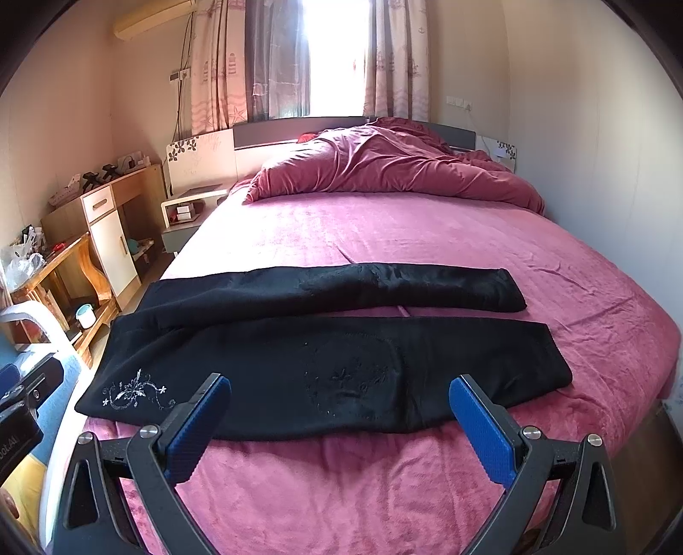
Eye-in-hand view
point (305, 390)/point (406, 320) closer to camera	point (305, 390)
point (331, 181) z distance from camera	1.083 meters
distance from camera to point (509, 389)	0.295 meters
